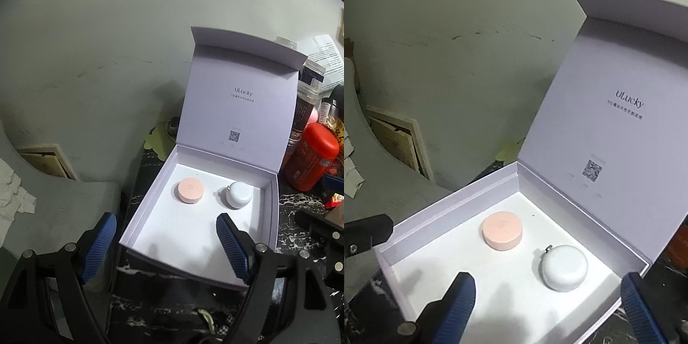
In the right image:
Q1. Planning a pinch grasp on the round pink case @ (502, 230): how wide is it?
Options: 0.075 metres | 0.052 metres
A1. 0.052 metres

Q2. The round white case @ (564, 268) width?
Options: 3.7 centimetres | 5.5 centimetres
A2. 5.5 centimetres

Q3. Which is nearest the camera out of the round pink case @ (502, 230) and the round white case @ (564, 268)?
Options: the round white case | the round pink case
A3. the round white case

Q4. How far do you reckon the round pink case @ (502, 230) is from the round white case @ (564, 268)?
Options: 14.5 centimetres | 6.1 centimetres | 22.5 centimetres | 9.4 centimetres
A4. 9.4 centimetres

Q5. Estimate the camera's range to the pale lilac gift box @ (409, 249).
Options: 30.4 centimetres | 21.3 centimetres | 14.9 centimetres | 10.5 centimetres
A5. 30.4 centimetres

